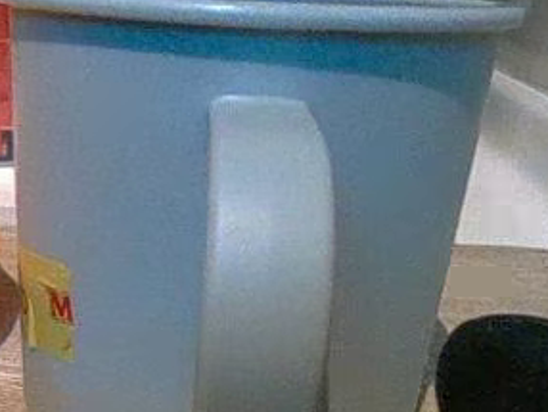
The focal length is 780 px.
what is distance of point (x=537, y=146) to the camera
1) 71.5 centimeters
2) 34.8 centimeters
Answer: 2
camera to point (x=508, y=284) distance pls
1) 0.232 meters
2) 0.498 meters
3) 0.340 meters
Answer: 1
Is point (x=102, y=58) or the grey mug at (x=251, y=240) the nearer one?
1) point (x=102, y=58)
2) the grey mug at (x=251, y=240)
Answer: 2
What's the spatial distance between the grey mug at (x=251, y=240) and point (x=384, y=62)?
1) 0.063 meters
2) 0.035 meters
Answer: 2
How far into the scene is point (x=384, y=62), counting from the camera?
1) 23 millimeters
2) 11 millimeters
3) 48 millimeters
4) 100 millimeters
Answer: 4
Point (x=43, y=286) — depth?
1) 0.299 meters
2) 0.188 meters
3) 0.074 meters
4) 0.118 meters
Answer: 4
